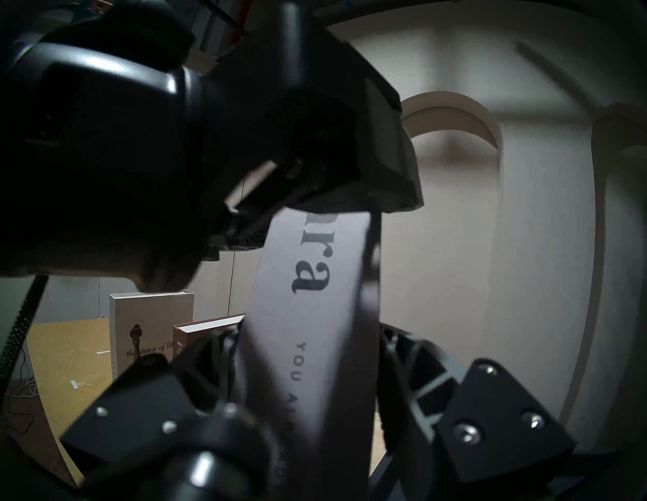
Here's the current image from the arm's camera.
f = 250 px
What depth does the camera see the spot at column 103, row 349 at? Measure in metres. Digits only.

0.696

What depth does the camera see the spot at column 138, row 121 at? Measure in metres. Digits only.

0.064

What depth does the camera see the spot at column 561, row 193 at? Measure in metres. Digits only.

1.071

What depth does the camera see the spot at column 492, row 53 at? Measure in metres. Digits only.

1.236

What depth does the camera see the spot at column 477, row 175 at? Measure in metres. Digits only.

1.445

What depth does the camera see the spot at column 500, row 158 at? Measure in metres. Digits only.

1.345

